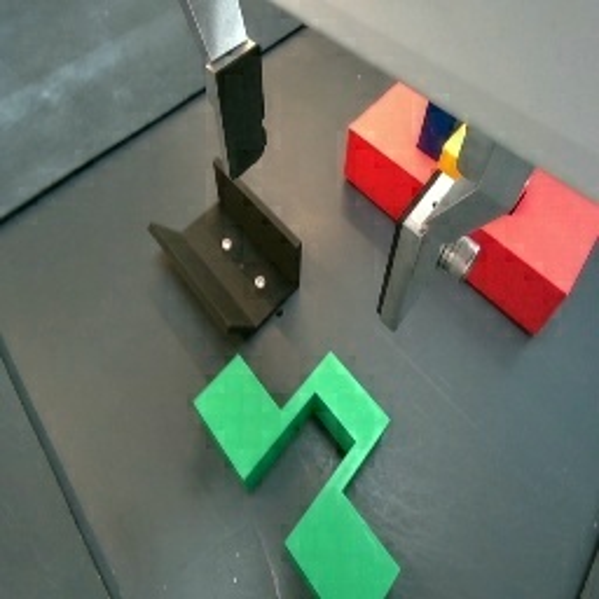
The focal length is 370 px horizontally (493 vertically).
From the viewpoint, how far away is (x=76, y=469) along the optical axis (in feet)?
0.93

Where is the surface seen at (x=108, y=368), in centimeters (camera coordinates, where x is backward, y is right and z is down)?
(-32.1, -16.3, 4.6)

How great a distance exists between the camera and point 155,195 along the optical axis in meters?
0.41

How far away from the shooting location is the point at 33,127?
0.40m

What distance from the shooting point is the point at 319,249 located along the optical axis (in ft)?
1.25

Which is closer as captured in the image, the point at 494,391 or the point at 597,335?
the point at 494,391

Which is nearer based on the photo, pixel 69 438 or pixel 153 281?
pixel 69 438

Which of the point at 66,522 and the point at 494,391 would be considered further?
the point at 494,391

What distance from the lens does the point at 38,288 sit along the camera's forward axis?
35.6cm

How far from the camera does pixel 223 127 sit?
6.36 inches

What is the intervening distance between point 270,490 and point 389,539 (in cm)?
9.1

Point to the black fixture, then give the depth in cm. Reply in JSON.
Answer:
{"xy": [235, 263], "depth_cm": 36.3}

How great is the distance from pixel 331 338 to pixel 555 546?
20.3cm

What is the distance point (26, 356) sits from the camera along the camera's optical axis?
0.33 metres

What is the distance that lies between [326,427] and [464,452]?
111 mm

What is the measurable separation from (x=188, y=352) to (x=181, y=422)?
0.161ft

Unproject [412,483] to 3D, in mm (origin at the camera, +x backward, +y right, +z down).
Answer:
(-281, 93, 107)

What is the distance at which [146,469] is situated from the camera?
28.4 centimetres
